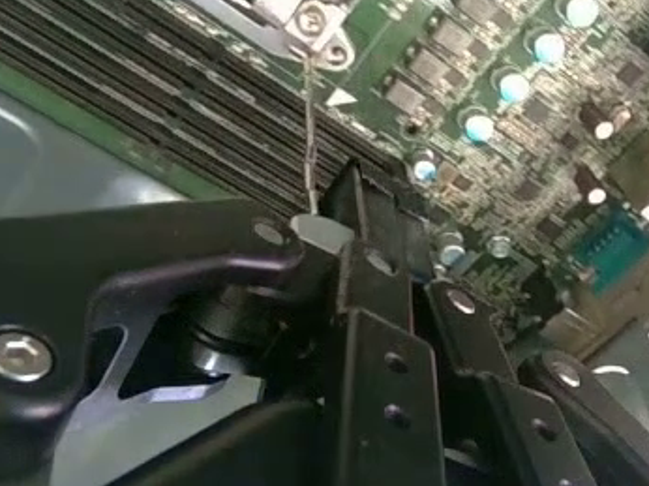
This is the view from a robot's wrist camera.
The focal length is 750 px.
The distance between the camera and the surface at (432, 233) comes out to 24.6 cm.
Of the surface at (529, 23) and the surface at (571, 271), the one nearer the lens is the surface at (529, 23).
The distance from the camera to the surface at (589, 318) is 23.9 cm.
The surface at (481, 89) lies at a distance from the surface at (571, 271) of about 7.5 cm.
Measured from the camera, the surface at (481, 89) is 21.9 cm away.
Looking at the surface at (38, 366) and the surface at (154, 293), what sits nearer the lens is the surface at (38, 366).
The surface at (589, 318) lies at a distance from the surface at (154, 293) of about 17.9 cm.
